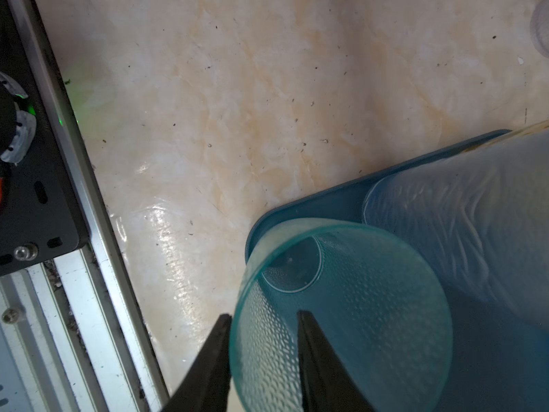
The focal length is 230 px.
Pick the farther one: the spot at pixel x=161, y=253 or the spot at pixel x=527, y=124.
Probably the spot at pixel x=527, y=124.
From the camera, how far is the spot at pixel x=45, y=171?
Close to 15.8 centimeters.
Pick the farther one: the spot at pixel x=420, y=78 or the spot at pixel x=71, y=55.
I'd go with the spot at pixel x=420, y=78.
